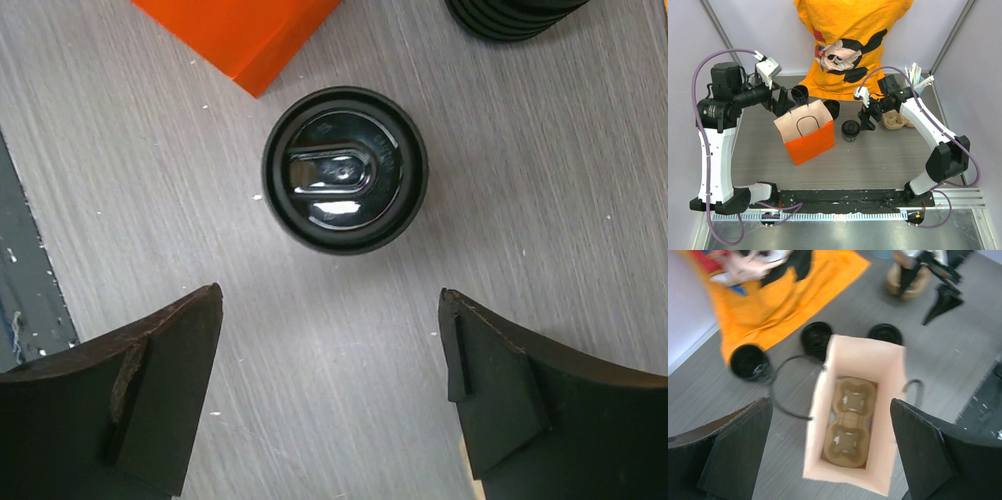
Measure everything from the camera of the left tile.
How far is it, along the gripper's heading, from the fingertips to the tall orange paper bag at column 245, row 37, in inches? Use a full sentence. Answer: The along-axis distance from the fingertips to the tall orange paper bag at column 245, row 37 works out to 6.3 in.
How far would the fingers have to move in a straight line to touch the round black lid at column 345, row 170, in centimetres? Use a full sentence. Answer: The straight-line distance between the gripper tips and the round black lid at column 345, row 170 is 8.3 cm.
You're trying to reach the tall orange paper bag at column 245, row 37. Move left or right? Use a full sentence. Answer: Relative to the gripper, the tall orange paper bag at column 245, row 37 is on the left.
